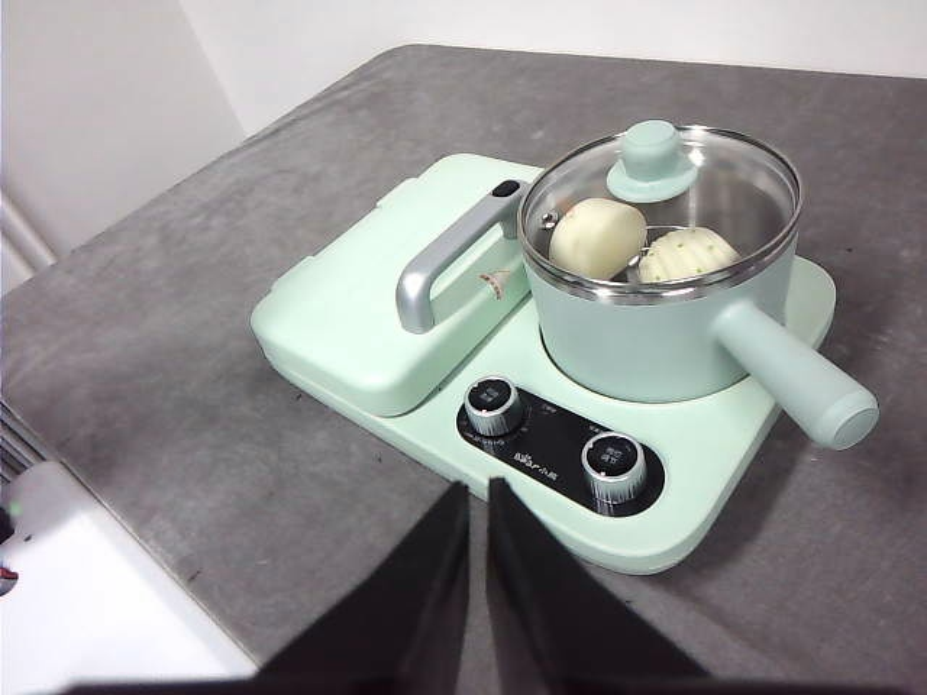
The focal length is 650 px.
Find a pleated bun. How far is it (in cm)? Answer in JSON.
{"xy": [690, 257], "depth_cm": 37.6}
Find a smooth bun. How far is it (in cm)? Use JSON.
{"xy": [597, 236], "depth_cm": 41.3}
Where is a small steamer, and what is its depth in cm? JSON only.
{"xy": [661, 312], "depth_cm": 33.8}
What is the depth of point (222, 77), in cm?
157.5
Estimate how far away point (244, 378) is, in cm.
57.6
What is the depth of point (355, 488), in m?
0.463
